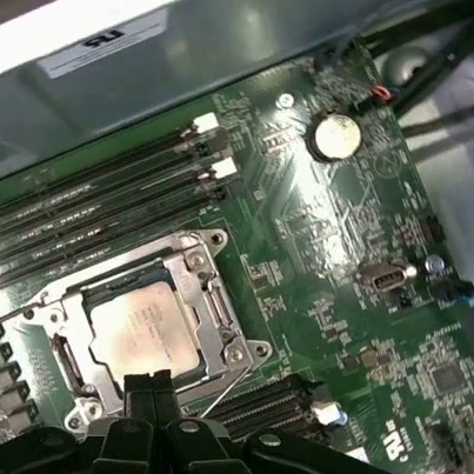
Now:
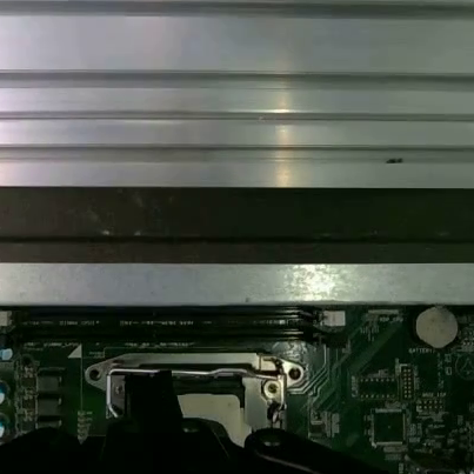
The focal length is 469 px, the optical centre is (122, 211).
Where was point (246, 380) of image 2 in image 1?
[168, 262]
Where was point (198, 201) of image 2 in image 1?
moved
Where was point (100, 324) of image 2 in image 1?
[14, 265]
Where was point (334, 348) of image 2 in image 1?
[248, 198]
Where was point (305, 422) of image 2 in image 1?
[245, 281]
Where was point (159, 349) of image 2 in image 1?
[78, 267]
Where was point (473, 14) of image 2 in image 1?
out of view
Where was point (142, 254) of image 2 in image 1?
moved
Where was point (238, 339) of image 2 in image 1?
[149, 227]
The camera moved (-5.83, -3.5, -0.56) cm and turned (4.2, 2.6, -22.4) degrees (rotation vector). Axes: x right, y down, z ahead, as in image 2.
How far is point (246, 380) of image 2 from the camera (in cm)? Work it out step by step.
Match in image 1: (168, 262)
Lens distortion: small
Corrected for the turn = (168, 262) rotated by (-4.2, -2.6, 22.4) degrees = (118, 306)
Disparity in x = 118 − 246 = -128 px
Pixels from centre = 118 − 122 = -4 px
Depth = (focal length × move right − pixels from centre × move ahead) / disparity = (469 × (-5.83) − (-4) × (-0.56)) / (-128) = (-2734.27 − 2.24) / (-128) = -2736.51 / (-128) = 21.4 cm
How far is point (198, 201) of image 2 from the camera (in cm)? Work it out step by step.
Match in image 1: it moved, so can't triangulate
Depth ≈ 7.2 cm
